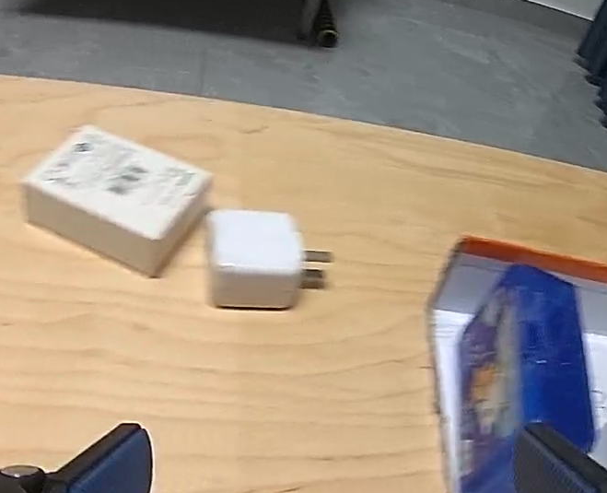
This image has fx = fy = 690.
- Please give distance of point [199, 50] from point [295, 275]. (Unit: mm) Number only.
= 993
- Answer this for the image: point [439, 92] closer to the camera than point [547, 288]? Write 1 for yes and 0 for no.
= 0
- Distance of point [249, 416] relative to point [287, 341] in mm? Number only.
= 45
